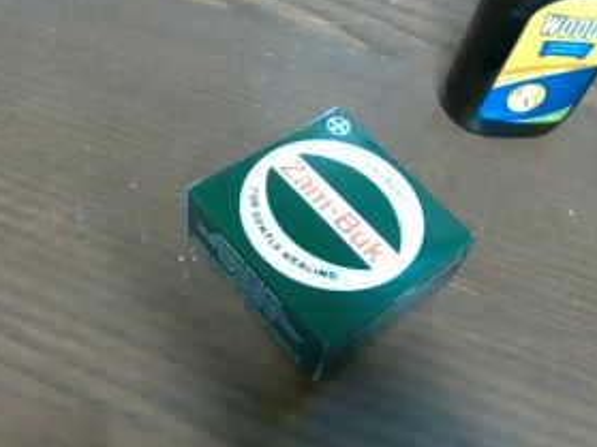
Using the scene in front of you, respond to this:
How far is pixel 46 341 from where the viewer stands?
0.654ft

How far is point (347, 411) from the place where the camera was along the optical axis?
20.2cm

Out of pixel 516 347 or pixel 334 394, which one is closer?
pixel 334 394

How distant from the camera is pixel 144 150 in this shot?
0.811 feet

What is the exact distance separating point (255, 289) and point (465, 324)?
0.235 feet

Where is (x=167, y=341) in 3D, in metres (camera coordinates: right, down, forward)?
(-0.039, 0.036, 0.206)

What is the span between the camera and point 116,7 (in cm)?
28.9

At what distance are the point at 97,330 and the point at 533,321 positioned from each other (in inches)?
5.54

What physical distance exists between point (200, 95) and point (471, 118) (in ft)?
0.339

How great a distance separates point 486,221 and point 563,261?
30 millimetres

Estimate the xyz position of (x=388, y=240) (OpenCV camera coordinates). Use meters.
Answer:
(0.026, 0.006, 0.209)

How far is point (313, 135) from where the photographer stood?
229 mm

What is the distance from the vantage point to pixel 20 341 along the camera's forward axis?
198 millimetres

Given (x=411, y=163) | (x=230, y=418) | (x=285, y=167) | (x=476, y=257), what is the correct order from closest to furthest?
1. (x=230, y=418)
2. (x=285, y=167)
3. (x=476, y=257)
4. (x=411, y=163)

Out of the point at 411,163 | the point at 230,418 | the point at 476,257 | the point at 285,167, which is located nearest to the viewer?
the point at 230,418

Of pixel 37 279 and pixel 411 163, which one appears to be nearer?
pixel 37 279

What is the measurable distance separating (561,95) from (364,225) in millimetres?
104

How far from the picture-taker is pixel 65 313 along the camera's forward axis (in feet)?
0.674

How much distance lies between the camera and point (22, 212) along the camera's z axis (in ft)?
0.735

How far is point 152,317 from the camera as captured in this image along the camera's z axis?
21.0 centimetres

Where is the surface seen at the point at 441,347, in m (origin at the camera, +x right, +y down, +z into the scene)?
(0.045, 0.040, 0.220)

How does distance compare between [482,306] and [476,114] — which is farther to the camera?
[476,114]

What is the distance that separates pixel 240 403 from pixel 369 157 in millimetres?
88
